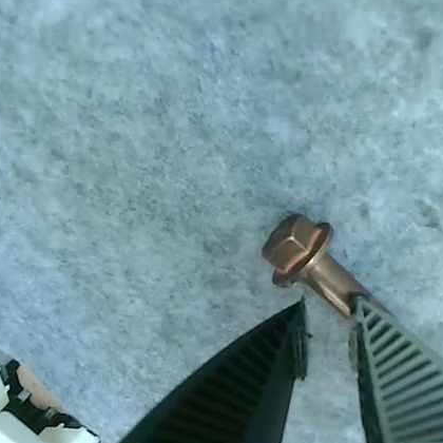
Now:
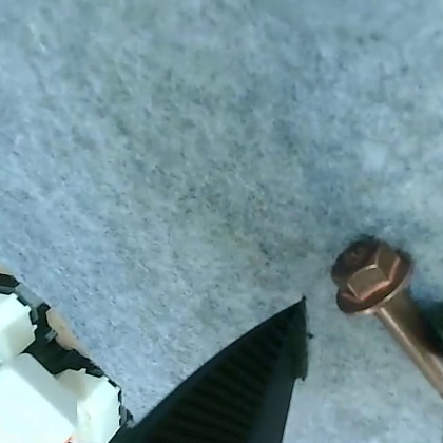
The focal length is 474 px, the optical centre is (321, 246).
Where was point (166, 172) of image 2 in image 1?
[103, 188]
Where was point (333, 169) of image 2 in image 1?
[248, 148]
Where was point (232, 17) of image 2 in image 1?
[133, 28]
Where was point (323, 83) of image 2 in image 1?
[222, 71]
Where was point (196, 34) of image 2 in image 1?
[106, 50]
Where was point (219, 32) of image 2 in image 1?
[125, 43]
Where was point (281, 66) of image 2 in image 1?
[183, 63]
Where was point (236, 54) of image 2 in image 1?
[143, 60]
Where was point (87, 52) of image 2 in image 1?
[12, 91]
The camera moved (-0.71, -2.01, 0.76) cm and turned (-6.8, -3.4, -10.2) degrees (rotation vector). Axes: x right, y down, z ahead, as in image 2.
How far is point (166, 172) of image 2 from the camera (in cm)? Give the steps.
In image 1: (103, 188)
Lens distortion: small
With the camera's turn undone = (103, 188) rotated by (6.8, 3.4, 10.2) degrees = (149, 97)
Disparity in y = 97 − 172 = -75 px
Pixels from centre = 97 − 246 = -149 px
Depth = (focal length × move down − pixels from centre × move ahead) / disparity = (474 × (-2.01) − (-149) × 0.76) / (-75) = (-952.74 − (-113.24)) / (-75) = -839.5 / (-75) = 11.2 cm
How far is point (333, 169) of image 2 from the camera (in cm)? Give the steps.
In image 1: (248, 148)
Lens distortion: small
With the camera's turn undone = (248, 148) rotated by (6.8, 3.4, 10.2) degrees = (299, 79)
Disparity in y = 79 − 169 = -90 px
Pixels from centre = 79 − 246 = -167 px
Depth = (focal length × move down − pixels from centre × move ahead) / disparity = (474 × (-2.01) − (-167) × 0.76) / (-90) = (-952.74 − (-126.92)) / (-90) = -825.82 / (-90) = 9.2 cm
